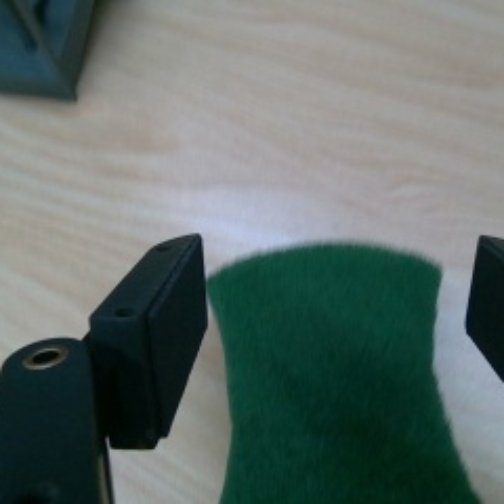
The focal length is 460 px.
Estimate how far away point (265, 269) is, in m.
0.145
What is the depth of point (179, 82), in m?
0.225
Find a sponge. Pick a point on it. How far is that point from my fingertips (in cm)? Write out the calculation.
Where the fingertips would meet: pixel (335, 286), depth ~ 11.2 cm
Sponge: pixel (326, 307), depth ~ 13.9 cm
Ahead = object depth - fingertip depth = 13.9 - 11.2 = 2.7 cm
Right of the fingertips ~ 0.0 cm
Down from the fingertips ~ 0.8 cm
Total distance = sqrt(ahead**2 + right**2 + down**2) = sqrt(2.7**2 + 0.0**2 + 0.8**2) = 2.8 cm
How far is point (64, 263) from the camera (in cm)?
18.0
